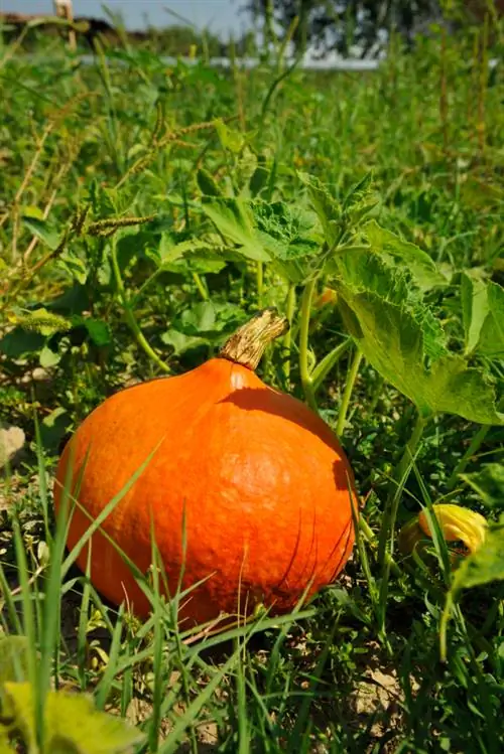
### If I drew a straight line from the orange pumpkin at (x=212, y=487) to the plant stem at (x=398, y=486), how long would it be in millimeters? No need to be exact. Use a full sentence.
The distance of the orange pumpkin at (x=212, y=487) from the plant stem at (x=398, y=486) is about 120 millimetres.

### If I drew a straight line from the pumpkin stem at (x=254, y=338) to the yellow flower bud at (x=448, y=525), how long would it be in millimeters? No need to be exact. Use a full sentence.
The distance of the pumpkin stem at (x=254, y=338) from the yellow flower bud at (x=448, y=525) is about 185 millimetres.

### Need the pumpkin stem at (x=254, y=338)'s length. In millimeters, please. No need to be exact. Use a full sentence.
End to end, the pumpkin stem at (x=254, y=338) spans about 47 millimetres.

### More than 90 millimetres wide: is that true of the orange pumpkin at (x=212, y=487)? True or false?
true

